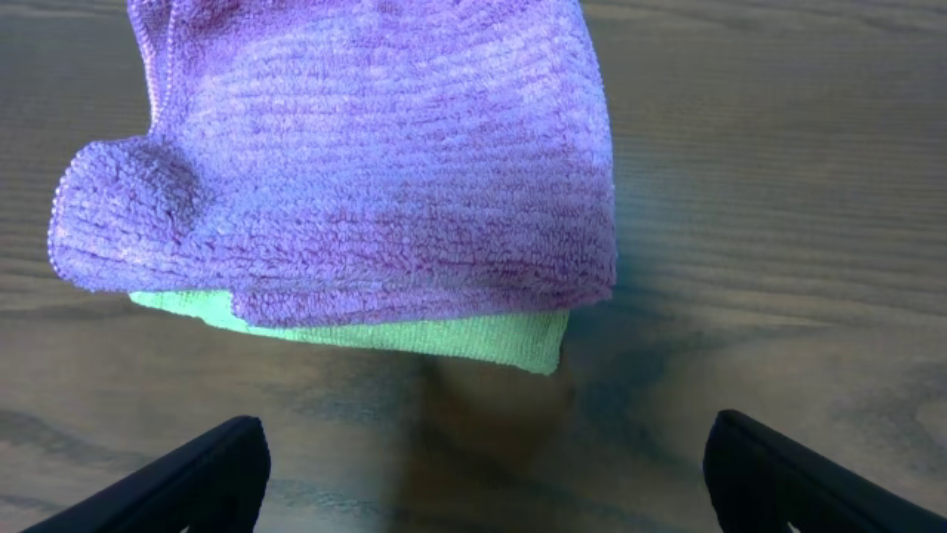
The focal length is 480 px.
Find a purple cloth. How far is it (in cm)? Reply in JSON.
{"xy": [363, 178], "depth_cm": 15.0}
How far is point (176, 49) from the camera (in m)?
0.179
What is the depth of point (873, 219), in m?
0.220
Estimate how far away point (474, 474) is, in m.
0.177
